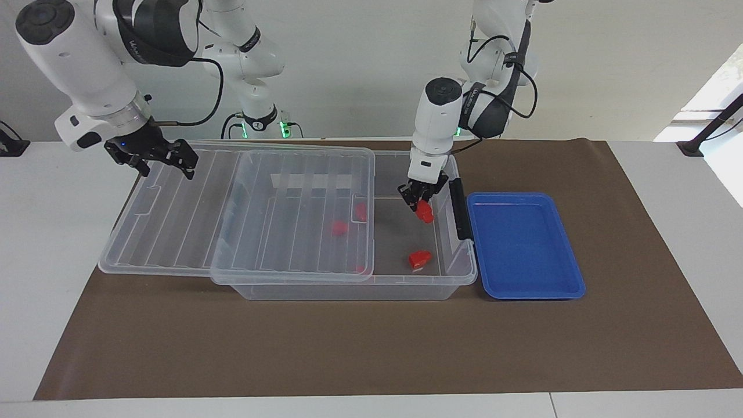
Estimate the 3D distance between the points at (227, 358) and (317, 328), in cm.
21.2
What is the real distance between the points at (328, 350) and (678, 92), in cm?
226.5
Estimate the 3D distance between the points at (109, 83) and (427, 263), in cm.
76.2
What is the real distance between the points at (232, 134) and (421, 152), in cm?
96.0
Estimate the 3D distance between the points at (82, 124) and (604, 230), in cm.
124.7
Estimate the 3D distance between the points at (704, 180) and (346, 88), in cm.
147.3
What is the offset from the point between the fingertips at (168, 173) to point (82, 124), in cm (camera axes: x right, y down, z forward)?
-1.5, -5.4, -19.9
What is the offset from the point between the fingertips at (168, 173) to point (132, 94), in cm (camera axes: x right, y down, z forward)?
5.4, -10.1, -19.1
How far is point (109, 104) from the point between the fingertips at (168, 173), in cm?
23.1
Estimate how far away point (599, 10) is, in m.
1.534
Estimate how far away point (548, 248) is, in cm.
100.1
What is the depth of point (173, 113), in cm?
187.0
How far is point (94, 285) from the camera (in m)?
0.919
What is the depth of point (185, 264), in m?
0.758
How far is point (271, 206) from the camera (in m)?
0.856
